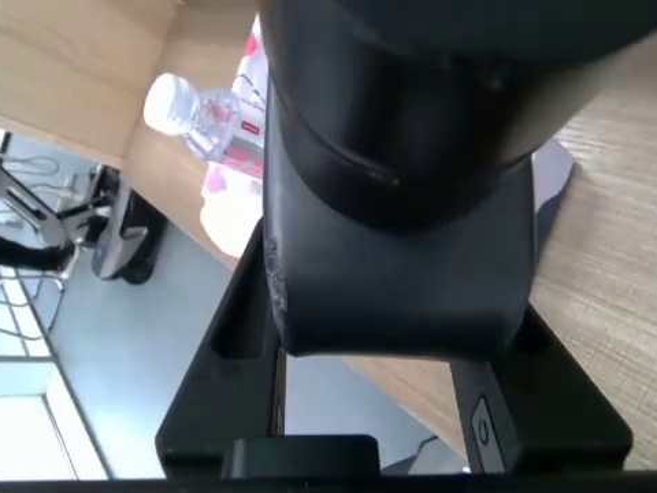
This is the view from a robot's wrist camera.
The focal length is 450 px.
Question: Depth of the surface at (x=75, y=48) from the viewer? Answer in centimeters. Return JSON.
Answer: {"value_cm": 69.6}

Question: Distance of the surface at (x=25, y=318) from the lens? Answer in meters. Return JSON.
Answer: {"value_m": 2.846}

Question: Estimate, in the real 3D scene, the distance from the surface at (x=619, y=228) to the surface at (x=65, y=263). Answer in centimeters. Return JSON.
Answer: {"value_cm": 303.4}

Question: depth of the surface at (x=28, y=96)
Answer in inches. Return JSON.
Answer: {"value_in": 26.9}

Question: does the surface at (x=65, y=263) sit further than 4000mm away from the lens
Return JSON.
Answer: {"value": false}

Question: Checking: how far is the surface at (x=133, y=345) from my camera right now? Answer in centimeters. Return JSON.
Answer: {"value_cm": 212.7}

